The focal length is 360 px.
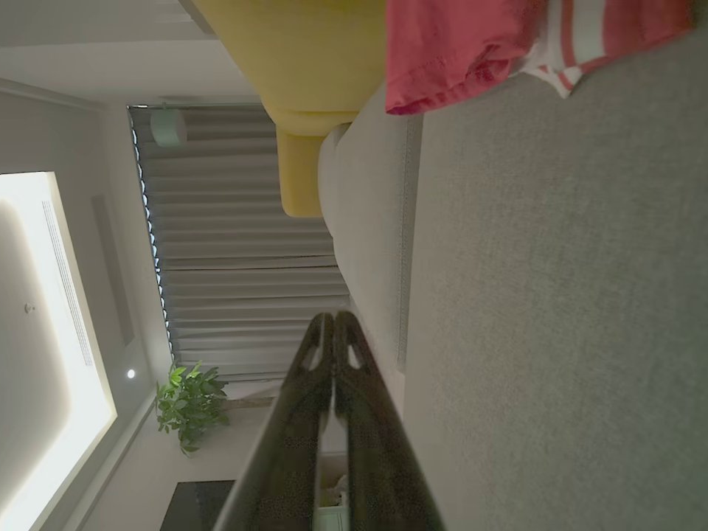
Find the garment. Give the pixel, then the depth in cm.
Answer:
[457,51], 19.2 cm

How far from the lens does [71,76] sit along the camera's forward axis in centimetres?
206.1

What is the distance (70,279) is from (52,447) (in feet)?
4.16

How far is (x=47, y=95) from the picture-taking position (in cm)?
240.8

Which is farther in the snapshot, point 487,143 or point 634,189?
point 487,143

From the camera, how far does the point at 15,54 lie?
1.56 metres

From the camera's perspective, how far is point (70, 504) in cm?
238.1

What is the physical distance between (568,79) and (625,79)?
0.02m

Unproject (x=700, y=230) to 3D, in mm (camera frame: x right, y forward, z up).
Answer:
(98, 106, 10)

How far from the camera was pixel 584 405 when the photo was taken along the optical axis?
143 mm

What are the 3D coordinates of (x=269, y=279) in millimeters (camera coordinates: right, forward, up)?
(-915, 3899, -156)

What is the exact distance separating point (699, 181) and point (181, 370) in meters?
3.96

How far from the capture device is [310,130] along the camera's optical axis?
2156 millimetres

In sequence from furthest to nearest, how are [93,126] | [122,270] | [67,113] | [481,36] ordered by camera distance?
[122,270]
[93,126]
[67,113]
[481,36]

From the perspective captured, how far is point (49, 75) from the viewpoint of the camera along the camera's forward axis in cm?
201.7

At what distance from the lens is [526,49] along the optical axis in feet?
0.45

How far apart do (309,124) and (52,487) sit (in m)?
3.08

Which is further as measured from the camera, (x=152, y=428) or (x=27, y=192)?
(x=152, y=428)
